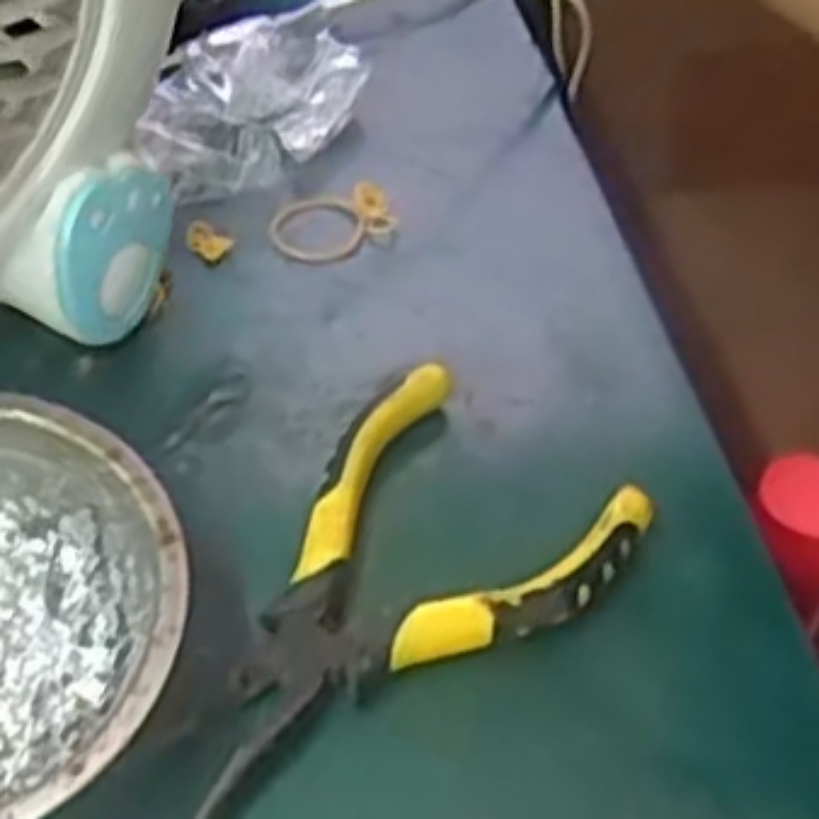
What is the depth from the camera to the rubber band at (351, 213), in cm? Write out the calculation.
Edges: (272, 244), (392, 208)
True span across the line of sight ≈ 4.3 cm
Apparent span = √((392 - 272)² + (244 - 208)²) = 125 px
Focal length ≈ 1400 px
Depth = focal length × true span / apparent span = 1400 × 4.3 / 125 = 48.2 cm
